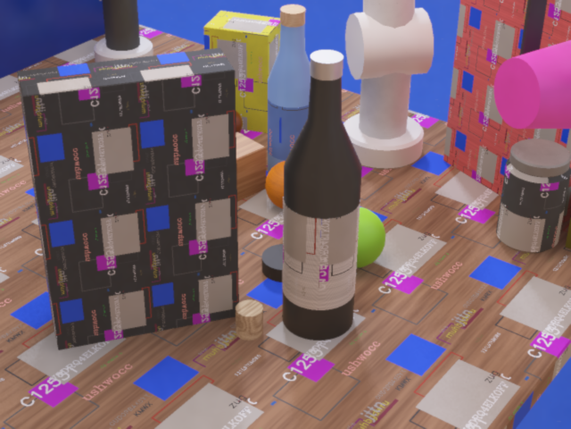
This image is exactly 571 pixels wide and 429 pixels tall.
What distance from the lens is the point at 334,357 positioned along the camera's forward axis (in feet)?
3.377

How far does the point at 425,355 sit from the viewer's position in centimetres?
103.4

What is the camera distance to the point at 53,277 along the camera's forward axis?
98.6cm

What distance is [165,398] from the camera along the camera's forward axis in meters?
0.977

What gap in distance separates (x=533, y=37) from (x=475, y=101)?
397 millimetres

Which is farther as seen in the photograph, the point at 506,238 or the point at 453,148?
the point at 453,148

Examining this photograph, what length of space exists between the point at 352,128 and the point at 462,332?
1.333ft

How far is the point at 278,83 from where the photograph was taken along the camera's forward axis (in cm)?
124.0

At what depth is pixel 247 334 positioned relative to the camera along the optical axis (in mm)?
1046

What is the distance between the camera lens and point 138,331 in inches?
41.43

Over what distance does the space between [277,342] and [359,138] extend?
40.0 centimetres

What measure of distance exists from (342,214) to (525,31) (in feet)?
0.787

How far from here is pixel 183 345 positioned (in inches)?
41.07

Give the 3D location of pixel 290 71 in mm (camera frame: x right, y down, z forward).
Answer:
(6, -174, 1232)

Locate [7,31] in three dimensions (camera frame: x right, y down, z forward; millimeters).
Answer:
(-428, -281, 1561)

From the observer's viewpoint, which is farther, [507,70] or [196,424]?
[196,424]

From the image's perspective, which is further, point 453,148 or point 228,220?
point 453,148
